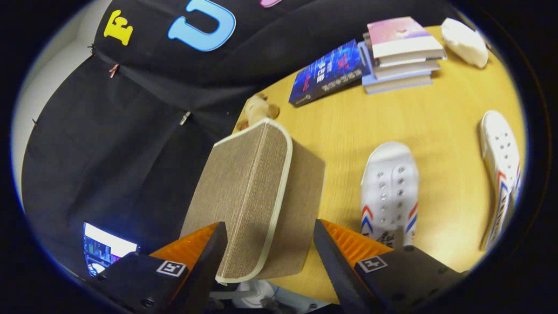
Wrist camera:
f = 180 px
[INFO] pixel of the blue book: (328, 73)
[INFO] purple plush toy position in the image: No purple plush toy visible.
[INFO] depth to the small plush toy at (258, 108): 0.61 m.
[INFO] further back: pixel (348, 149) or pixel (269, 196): Pixel (348, 149).
